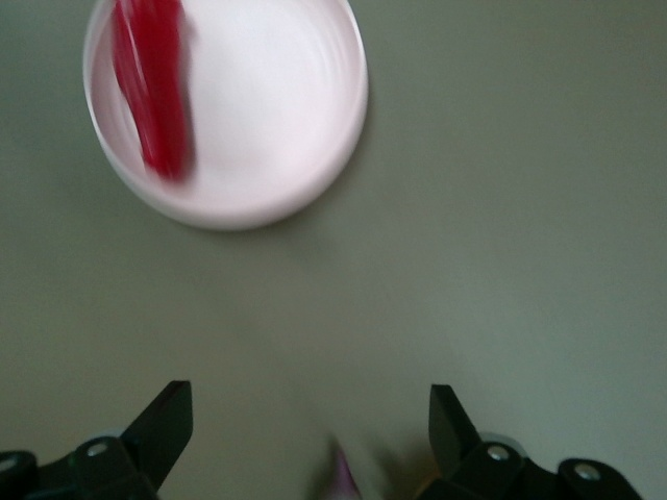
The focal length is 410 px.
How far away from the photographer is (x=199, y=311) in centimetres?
31.5

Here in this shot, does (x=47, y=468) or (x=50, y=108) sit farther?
(x=50, y=108)

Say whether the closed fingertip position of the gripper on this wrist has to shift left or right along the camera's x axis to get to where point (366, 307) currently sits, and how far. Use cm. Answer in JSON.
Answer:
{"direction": "right", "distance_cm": 3.3}

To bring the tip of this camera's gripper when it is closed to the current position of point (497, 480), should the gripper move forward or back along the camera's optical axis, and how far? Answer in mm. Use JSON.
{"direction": "back", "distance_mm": 71}

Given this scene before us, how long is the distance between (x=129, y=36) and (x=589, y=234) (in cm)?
35.3

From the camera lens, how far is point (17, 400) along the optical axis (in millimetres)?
325

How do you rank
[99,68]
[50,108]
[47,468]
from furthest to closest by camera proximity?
[50,108]
[99,68]
[47,468]

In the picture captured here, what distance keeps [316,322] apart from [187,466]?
6.21 inches

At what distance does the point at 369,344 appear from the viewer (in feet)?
1.019

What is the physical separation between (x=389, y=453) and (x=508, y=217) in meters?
0.204

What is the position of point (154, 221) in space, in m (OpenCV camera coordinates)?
(-0.142, -0.026, 0.313)

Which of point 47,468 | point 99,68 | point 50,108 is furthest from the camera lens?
point 50,108

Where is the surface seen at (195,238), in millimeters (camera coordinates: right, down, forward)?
(-110, -13, 312)

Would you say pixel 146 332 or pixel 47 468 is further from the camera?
pixel 146 332

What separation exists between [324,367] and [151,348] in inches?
5.42

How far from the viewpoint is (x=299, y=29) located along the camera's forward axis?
295mm

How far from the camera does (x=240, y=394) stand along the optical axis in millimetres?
317

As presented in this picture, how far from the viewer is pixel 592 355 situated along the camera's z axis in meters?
0.303

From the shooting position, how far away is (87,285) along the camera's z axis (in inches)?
12.50

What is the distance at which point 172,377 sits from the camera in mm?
318

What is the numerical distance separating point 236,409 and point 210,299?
0.295ft

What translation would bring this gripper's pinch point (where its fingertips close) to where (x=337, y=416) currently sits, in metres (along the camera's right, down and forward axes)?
(0.011, 0.064, 0.150)

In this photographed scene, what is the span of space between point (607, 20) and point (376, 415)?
339 mm

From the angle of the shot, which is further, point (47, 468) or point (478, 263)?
point (478, 263)

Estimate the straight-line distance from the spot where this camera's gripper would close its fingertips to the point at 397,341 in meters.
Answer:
0.156

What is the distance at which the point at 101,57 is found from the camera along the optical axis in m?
0.289

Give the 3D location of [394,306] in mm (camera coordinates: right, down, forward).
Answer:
(44, 40, 308)
